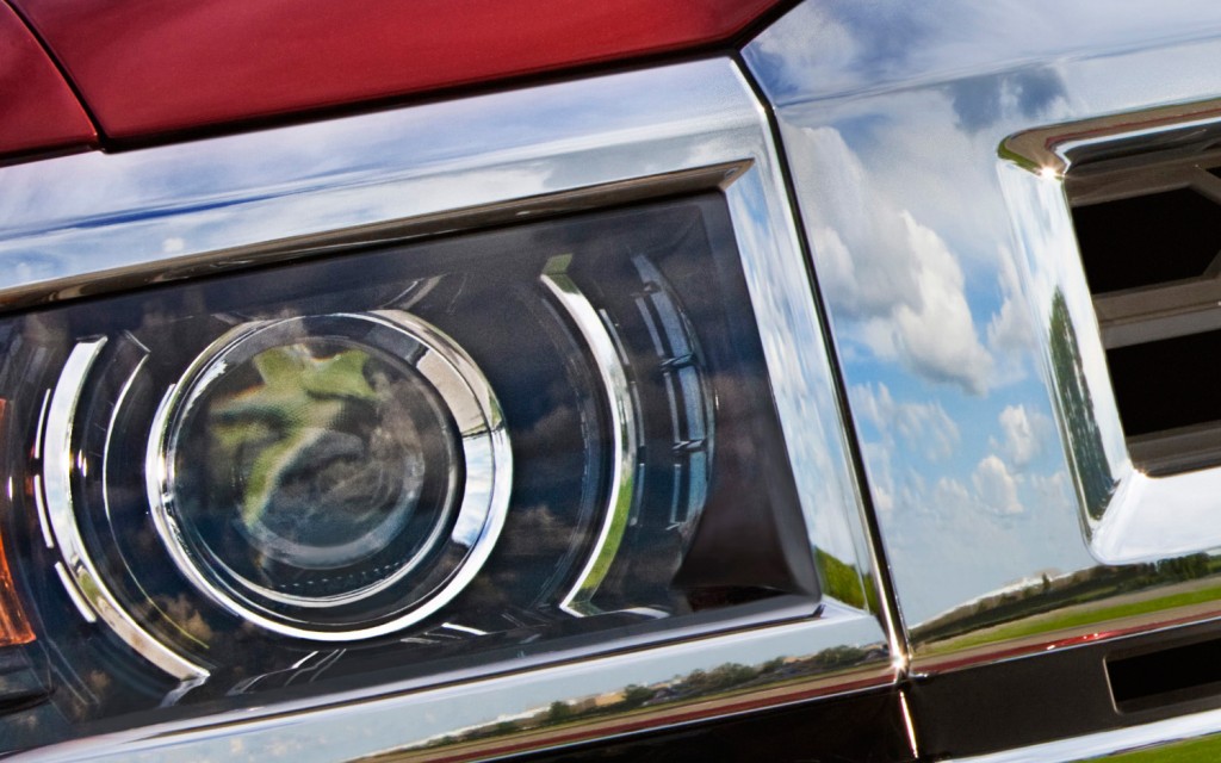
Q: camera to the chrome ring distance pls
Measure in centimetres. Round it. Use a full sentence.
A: The depth of the chrome ring is 51 centimeters.
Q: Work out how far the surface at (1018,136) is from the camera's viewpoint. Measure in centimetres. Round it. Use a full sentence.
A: Measured from the camera, the surface at (1018,136) is 52 centimeters away.
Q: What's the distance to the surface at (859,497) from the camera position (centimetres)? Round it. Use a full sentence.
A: In this image, the depth of the surface at (859,497) is roughly 50 centimeters.
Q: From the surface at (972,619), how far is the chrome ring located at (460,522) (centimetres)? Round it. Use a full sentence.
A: The 3D distance between the surface at (972,619) and the chrome ring located at (460,522) comes to 14 centimeters.
